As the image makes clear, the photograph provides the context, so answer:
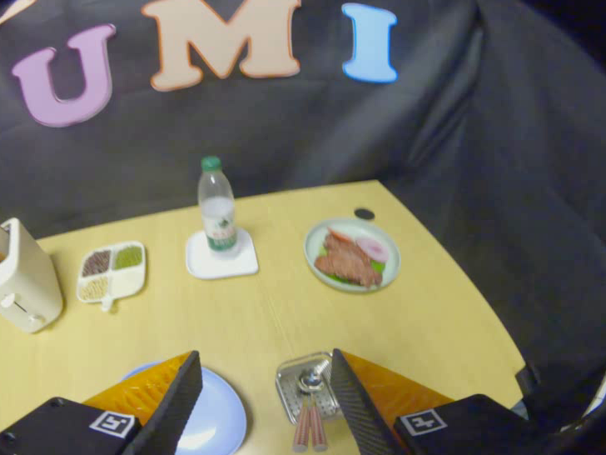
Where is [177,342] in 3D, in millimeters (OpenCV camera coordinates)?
(-201, 211, 373)

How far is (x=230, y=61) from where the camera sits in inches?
20.35

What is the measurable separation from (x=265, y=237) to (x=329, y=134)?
0.405 meters

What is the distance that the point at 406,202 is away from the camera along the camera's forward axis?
3.304 ft

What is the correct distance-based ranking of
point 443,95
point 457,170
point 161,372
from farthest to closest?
1. point 457,170
2. point 443,95
3. point 161,372

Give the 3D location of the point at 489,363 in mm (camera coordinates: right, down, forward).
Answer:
(370, 280, 367)

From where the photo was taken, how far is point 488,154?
0.716 meters

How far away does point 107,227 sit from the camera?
578mm

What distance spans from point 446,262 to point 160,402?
67.2 cm

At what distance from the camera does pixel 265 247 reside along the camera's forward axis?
58.7 centimetres

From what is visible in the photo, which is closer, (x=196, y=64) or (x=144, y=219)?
(x=196, y=64)

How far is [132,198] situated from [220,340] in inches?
21.39

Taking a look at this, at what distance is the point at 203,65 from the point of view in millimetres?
501

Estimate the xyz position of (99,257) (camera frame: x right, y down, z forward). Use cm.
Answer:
(-43.5, 6.5, 46.6)

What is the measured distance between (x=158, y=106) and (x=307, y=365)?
2.267 feet

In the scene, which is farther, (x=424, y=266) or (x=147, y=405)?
(x=424, y=266)

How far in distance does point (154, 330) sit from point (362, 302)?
0.380 meters

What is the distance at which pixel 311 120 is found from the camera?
0.709m

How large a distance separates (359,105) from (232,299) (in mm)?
675

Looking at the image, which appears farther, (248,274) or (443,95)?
(443,95)

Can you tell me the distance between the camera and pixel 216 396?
0.295m

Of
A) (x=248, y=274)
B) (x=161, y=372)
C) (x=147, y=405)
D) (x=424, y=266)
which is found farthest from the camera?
(x=424, y=266)

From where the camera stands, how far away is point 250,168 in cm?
75.1
